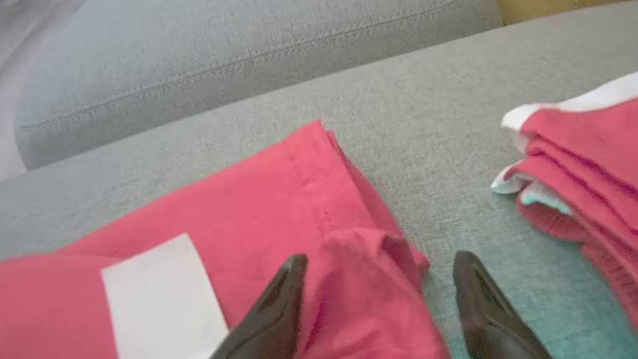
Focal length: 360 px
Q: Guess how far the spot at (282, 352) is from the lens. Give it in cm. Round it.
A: 8 cm.
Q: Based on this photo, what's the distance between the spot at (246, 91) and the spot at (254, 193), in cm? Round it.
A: 26 cm.
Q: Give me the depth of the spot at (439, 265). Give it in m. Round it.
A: 0.11 m.
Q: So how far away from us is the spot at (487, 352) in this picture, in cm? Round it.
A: 7 cm.
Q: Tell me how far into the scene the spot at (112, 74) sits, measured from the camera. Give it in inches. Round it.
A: 16 in.
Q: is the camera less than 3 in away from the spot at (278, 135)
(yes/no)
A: No.
